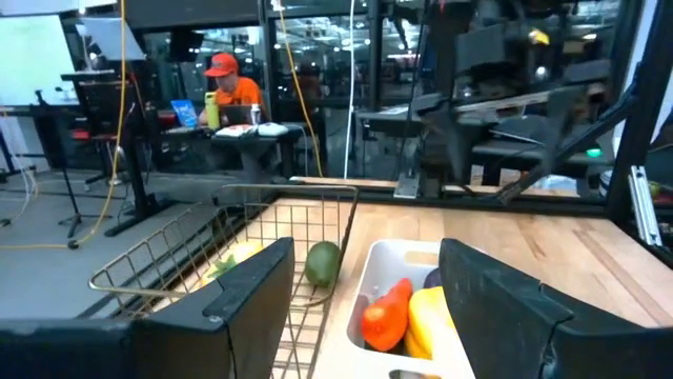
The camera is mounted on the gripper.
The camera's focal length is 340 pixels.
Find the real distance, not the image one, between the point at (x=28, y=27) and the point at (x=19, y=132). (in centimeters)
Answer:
The distance is about 113 cm.
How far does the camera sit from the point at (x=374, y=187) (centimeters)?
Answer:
Estimated at 85 cm.
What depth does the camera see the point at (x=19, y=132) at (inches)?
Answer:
143 in or so.
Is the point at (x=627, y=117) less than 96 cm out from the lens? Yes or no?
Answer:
Yes
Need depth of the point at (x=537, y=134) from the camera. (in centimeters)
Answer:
109 cm or so.
